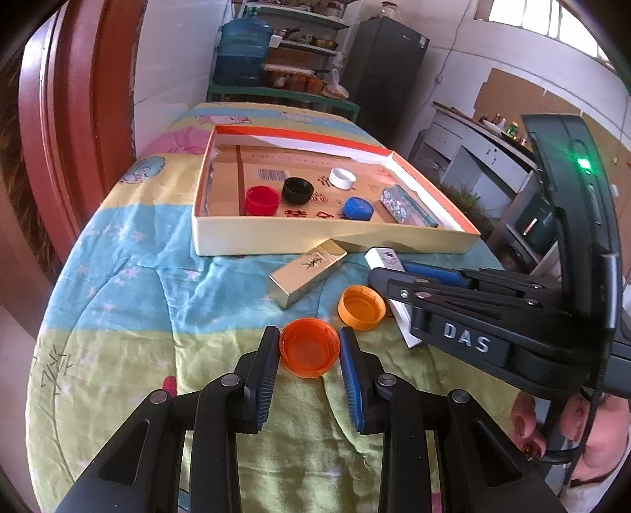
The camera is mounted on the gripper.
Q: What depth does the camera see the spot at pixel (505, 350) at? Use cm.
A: 6.0
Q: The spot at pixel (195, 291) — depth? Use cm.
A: 14.0
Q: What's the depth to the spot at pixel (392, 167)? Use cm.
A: 38.0
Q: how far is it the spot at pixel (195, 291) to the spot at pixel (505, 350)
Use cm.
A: 16.0
